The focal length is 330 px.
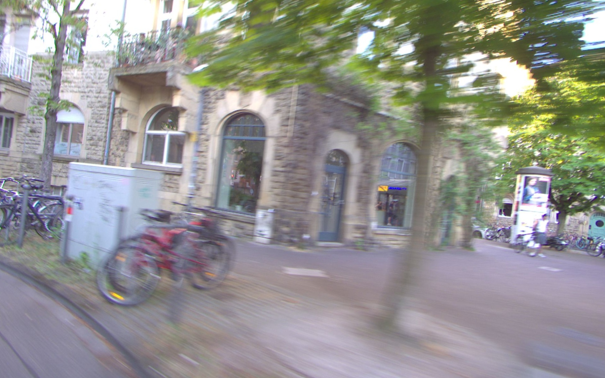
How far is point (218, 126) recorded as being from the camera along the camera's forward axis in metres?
9.91

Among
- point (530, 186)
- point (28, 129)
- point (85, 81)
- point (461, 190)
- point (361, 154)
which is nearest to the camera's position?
point (361, 154)

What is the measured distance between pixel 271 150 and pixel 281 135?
47 cm

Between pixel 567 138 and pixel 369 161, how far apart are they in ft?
19.6

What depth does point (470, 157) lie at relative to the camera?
12.8 m

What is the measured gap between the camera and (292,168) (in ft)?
28.5

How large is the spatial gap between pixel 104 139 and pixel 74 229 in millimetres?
8213

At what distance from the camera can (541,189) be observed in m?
16.5

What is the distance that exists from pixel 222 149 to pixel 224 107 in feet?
3.86

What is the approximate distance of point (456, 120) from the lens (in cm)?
374

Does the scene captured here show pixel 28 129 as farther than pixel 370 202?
Yes

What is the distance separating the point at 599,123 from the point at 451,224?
7645 mm

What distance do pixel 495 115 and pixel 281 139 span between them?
6253 mm

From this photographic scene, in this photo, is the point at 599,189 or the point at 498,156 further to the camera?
the point at 599,189

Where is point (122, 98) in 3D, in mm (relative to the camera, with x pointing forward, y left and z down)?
(10999, 5903, -2851)

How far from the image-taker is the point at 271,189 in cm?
890

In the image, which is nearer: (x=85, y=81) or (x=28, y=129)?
(x=85, y=81)

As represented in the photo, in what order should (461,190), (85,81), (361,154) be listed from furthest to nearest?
(85,81), (461,190), (361,154)

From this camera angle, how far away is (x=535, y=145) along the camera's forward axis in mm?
19240

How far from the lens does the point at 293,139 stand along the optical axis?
8.56 meters

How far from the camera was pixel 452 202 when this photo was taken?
1162 cm

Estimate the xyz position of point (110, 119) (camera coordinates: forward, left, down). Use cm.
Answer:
(1207, 694, -242)

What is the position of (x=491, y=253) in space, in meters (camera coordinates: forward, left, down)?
(12.56, -7.20, 2.38)
